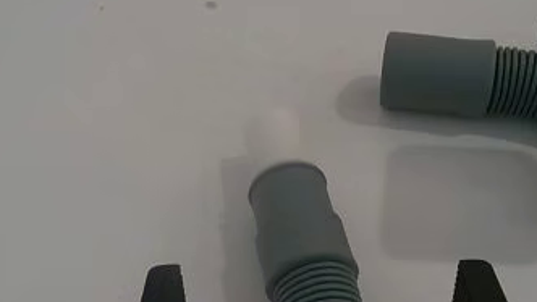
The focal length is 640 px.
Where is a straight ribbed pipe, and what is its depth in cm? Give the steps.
Location: (308, 289)
Endpoints: (271, 300), (358, 282)
Size in pixels = sqrt((358 - 271)**2 + (300 - 282)**2) = 89 px
Actual size ~ 2.2 cm
Depth = focal length * actual size / size in pixels = 640 * 2.2 / 89 = 15.8 cm
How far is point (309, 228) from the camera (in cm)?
16.1
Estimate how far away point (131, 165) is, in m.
0.19
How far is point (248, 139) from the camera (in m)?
0.20
